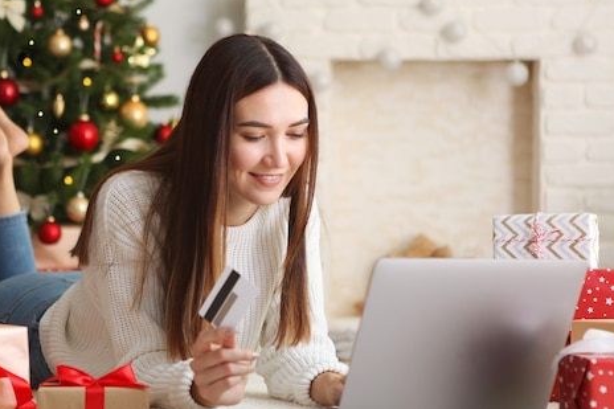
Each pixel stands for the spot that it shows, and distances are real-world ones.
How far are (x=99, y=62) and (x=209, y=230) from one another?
8.50 ft

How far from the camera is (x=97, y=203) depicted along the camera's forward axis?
1.98 metres

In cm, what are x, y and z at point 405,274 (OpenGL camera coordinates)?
(12, -9, -151)

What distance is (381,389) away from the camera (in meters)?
1.57

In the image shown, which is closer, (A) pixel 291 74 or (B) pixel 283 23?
(A) pixel 291 74

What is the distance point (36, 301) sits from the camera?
2513 millimetres

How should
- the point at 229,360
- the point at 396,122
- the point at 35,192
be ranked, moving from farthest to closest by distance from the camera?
the point at 396,122 → the point at 35,192 → the point at 229,360

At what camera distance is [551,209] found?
492 centimetres

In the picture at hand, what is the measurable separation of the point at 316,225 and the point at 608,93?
3.11 metres

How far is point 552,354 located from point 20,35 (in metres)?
2.94

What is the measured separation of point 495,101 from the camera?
17.0 ft

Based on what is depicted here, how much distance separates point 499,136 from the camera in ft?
17.0

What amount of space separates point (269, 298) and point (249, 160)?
319 mm

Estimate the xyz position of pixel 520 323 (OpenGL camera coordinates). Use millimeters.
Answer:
(290, -162, -1678)

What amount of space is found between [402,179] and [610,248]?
0.90 meters

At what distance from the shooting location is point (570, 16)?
4920 mm

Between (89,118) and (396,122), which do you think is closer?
(89,118)

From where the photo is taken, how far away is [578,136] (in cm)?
496

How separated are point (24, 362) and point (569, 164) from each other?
3343 millimetres

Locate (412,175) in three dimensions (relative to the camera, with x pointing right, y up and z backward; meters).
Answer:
(0.44, 0.12, -5.19)

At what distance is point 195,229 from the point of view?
1.89 m

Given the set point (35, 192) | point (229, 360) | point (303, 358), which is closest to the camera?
point (229, 360)

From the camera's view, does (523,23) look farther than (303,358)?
Yes
